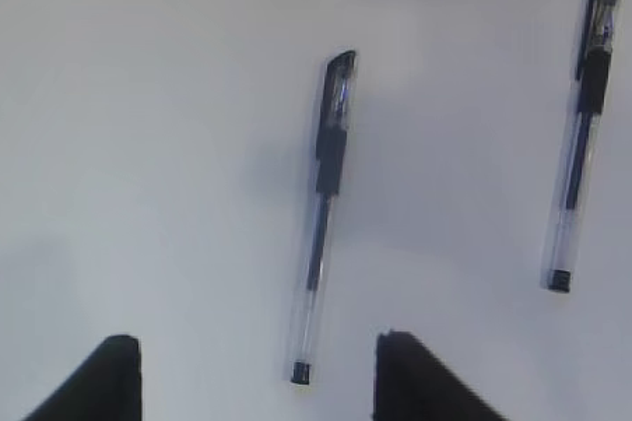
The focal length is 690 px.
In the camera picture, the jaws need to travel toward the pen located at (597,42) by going up.
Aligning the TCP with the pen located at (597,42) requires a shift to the right.
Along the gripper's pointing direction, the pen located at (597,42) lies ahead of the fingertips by 22.6 centimetres.
